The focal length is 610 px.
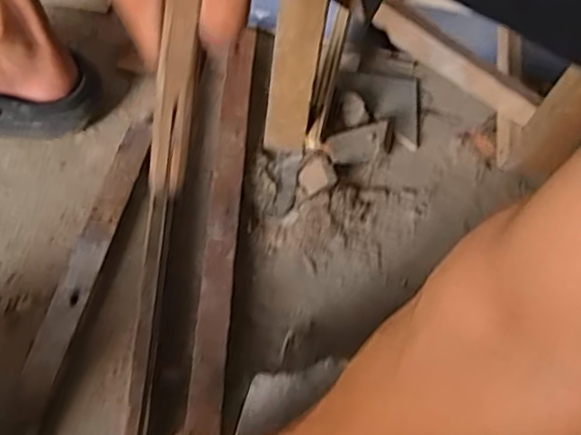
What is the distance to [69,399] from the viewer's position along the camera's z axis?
1.713 ft

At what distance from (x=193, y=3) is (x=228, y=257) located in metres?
0.324

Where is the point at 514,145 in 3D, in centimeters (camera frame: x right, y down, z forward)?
(21.8, -7.2, 62.4)

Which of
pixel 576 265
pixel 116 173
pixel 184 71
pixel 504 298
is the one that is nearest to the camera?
pixel 576 265

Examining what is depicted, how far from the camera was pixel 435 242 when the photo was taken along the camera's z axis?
2.055ft

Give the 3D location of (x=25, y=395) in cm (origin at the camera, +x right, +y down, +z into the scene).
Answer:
(-22.2, 15.0, 49.7)

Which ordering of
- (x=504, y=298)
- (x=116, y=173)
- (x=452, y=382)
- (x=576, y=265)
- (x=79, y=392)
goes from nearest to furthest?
1. (x=576, y=265)
2. (x=504, y=298)
3. (x=452, y=382)
4. (x=79, y=392)
5. (x=116, y=173)

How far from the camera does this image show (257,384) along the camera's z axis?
0.494m

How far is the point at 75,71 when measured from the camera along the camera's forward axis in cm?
57.1

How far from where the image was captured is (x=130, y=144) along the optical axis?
59.5cm

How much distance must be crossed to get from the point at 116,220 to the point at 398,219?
0.279 meters

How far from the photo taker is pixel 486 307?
21.3 cm

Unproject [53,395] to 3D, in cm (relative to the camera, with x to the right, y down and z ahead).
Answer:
(-20.0, 15.1, 50.3)

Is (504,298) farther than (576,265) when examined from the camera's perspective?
Yes

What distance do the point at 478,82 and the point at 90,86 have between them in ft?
1.232

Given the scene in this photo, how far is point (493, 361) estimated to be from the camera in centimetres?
21.4

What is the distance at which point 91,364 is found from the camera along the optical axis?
0.537 m

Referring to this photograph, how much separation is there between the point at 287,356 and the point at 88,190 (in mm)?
254

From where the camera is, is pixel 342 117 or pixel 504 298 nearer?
pixel 504 298

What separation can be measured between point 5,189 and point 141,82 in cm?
18.2

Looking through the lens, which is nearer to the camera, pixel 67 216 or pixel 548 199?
pixel 548 199

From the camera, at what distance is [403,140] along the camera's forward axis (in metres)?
0.664

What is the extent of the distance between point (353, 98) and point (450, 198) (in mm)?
143
